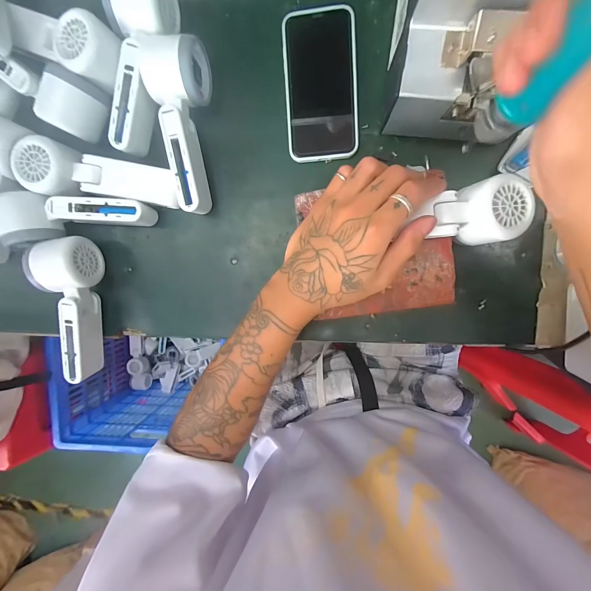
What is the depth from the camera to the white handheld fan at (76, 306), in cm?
34.5
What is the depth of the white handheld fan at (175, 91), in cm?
31.2
